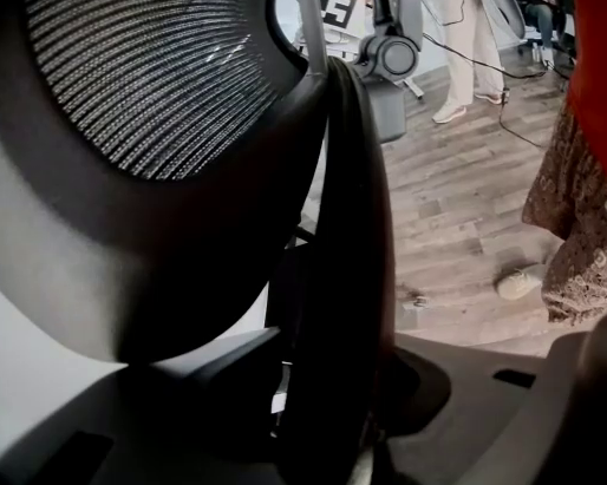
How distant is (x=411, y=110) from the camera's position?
1278 millimetres

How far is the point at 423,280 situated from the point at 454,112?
4.438 feet

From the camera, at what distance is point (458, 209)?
2.573 feet

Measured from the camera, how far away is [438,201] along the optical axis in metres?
0.886

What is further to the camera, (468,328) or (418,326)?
(418,326)

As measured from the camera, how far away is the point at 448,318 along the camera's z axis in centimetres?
65.9

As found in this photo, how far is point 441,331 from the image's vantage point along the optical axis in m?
0.661

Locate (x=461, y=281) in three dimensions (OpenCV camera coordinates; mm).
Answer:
(757, 188, 670)

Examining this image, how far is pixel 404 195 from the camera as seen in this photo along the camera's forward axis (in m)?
1.063

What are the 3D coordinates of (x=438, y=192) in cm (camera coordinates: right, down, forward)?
(82.0, -30.8, 90.1)

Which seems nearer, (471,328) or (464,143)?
(471,328)

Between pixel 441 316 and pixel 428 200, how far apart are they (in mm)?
683

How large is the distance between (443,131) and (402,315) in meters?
1.355

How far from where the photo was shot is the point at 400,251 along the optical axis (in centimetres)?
94.9

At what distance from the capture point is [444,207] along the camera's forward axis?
85.0cm

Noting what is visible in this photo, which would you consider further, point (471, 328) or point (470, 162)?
point (470, 162)

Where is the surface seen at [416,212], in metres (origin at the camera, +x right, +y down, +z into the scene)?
(0.687, -0.184, 0.965)

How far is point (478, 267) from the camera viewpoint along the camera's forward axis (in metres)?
0.628

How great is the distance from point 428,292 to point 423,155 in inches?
38.05

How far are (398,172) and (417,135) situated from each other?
41.4 cm

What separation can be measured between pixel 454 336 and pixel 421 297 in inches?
9.91
